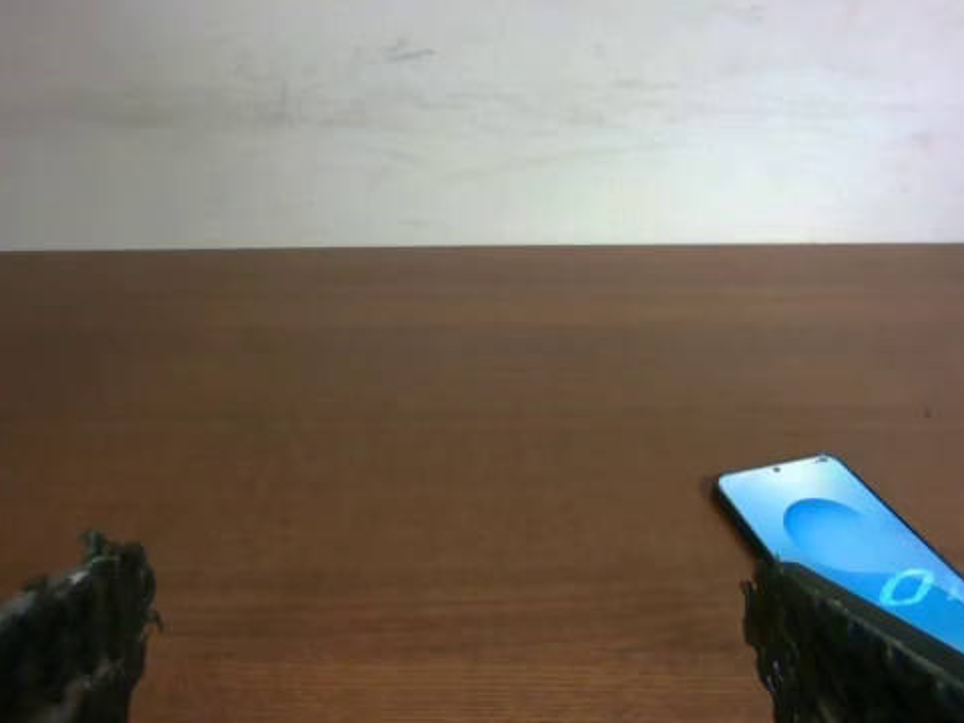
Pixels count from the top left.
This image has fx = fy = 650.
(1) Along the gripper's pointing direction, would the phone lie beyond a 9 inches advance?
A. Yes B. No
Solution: B.
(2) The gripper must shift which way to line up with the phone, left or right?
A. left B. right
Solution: B.
